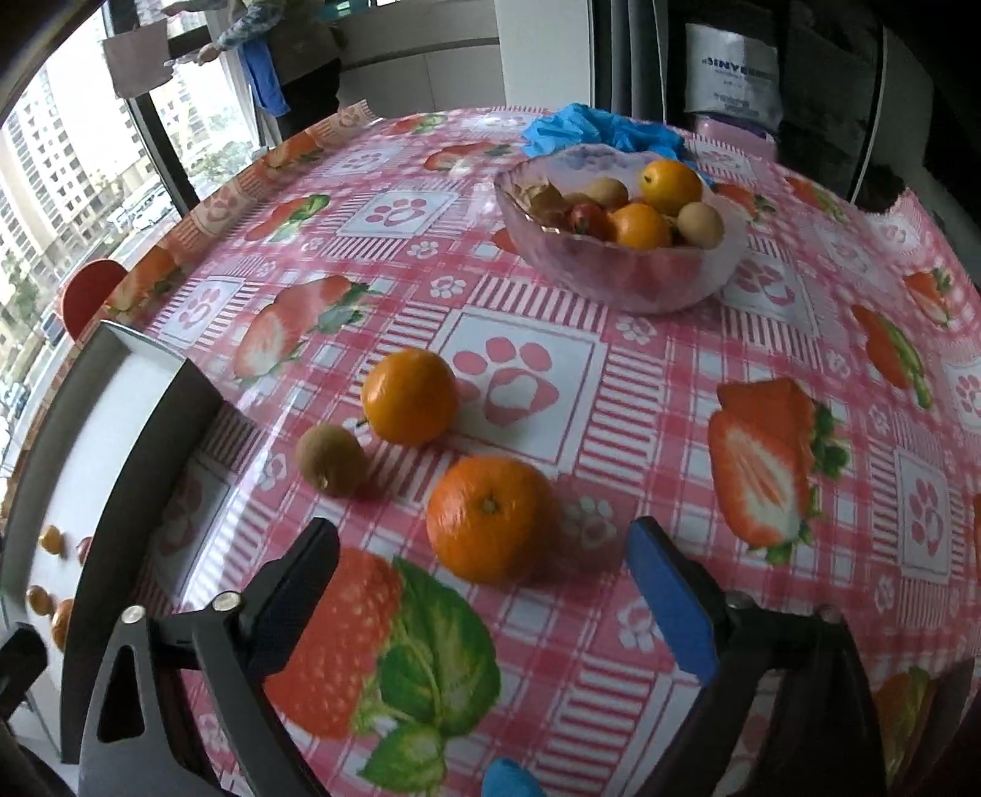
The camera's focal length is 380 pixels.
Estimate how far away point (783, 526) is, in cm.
10.4
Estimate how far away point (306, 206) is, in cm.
28.0
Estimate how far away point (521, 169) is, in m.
0.166
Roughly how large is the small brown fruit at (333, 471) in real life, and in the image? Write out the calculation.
Real span: about 2.6 cm
Endpoints: (330, 423), (335, 498)
Apparent span = sqrt((335 - 330)^2 + (498 - 423)^2) = 75 px
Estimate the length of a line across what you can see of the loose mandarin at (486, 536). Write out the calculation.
Real span: about 3.7 cm
Endpoints: (473, 583), (510, 457)
Apparent span = sqrt((510 - 473)^2 + (583 - 457)^2) = 131 px
